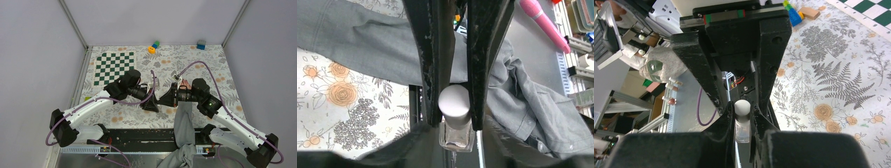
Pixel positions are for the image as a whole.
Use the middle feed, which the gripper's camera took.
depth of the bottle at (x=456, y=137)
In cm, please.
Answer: 11.7 centimetres
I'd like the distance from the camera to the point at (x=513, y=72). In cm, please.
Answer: 42.4 centimetres
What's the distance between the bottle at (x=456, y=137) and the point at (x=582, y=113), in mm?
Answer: 653 millimetres
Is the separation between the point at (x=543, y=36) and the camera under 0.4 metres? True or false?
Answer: false
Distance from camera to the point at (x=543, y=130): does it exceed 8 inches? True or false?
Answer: true
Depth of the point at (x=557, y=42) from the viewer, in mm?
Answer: 627 millimetres
